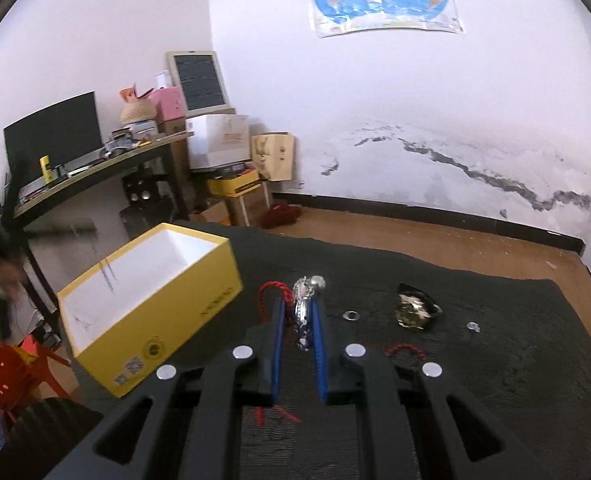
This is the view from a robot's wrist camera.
> How far into the scene is the spot at x=375, y=132, counting from the camera?
1) 4.5 ft
2) 2.9 ft
3) 1.2 ft
4) 1.9 ft
1
> Which one's further back, the spot at x=227, y=375 or the spot at x=379, y=128?
1) the spot at x=227, y=375
2) the spot at x=379, y=128
2
> Range to the spot at x=225, y=82?
1) 3.4 ft
2) 5.6 ft
3) 1.3 ft
4) 2.1 ft
2
> Let me check the distance from the spot at x=359, y=122 to the spot at x=225, y=82.
1) 6.5 ft
2) 2.3 ft
3) 1.4 ft
4) 3.9 ft
4
> Quick one: depth of the spot at x=359, y=122?
1) 8.5 ft
2) 4.6 ft
2
